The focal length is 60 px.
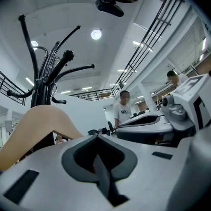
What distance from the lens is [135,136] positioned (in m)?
0.10

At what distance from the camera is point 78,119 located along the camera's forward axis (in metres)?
2.24

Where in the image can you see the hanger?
(34,127)

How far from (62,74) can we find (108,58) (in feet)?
15.26

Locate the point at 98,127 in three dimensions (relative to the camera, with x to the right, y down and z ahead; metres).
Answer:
(-0.262, 0.894, 2.425)

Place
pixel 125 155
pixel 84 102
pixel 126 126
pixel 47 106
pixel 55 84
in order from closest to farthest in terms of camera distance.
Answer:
pixel 125 155 → pixel 47 106 → pixel 126 126 → pixel 55 84 → pixel 84 102

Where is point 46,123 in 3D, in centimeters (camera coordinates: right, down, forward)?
(-8.7, 2.8, 6.7)

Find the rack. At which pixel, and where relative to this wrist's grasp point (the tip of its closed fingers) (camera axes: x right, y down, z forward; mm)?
(41,90), offset (-158, -92, 1)

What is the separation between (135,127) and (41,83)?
251mm

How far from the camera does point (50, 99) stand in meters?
0.14

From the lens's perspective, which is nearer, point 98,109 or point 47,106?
point 47,106

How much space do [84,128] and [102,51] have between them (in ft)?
14.34

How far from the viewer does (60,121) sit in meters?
0.09

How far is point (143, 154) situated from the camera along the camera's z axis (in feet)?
0.15

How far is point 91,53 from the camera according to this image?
3.16 metres

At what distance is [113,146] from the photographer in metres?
0.07

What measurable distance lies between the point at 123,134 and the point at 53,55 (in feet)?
1.18

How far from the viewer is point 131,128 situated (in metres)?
0.11

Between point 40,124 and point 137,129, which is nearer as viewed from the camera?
point 40,124
